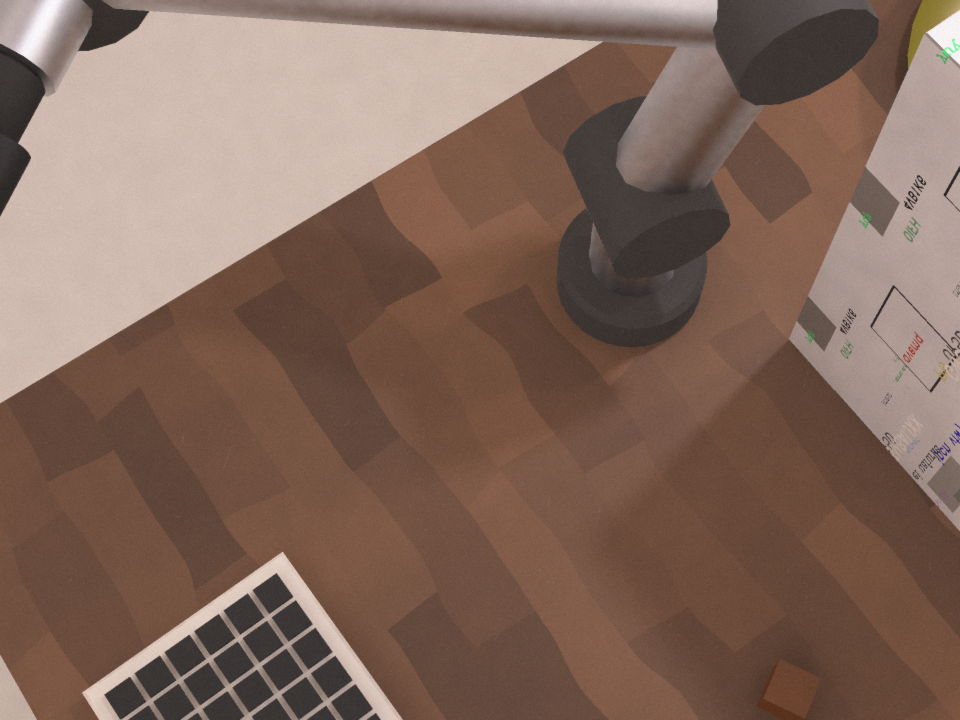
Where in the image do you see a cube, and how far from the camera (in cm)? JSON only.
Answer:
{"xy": [788, 691], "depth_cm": 79.3}

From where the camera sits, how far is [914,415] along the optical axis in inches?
32.01

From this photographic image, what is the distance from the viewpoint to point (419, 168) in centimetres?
94.4

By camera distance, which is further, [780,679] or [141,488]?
[141,488]

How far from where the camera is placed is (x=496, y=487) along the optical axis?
863mm

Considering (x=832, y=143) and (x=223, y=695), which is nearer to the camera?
(x=223, y=695)

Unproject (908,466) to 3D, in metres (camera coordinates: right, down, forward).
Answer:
(0.244, 0.061, 0.857)

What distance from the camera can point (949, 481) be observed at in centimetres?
82.3

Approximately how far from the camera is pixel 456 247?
3.027 feet

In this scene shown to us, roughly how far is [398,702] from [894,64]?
51.3 cm

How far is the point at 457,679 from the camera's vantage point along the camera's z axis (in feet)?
2.69

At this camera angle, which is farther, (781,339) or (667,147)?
(781,339)

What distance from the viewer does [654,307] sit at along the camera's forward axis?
0.87 meters

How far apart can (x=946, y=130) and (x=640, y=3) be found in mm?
144

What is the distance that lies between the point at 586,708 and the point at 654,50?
42.6 centimetres

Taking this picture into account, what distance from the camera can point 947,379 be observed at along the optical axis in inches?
29.87

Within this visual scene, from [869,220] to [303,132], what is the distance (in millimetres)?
1187

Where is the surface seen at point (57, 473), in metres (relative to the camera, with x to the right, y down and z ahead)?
(-0.245, 0.066, 0.870)
